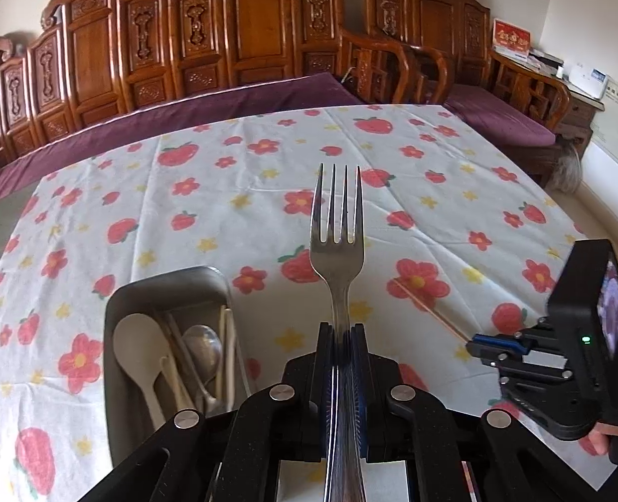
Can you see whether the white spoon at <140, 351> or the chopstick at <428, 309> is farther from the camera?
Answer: the chopstick
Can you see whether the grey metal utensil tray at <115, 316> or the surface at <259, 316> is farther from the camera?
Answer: the surface at <259, 316>
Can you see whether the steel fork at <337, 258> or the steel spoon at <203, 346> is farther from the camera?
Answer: the steel spoon
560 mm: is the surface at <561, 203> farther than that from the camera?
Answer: yep
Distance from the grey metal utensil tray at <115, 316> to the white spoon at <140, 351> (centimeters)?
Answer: 4.0 cm
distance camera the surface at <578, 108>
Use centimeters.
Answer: 97.2 cm
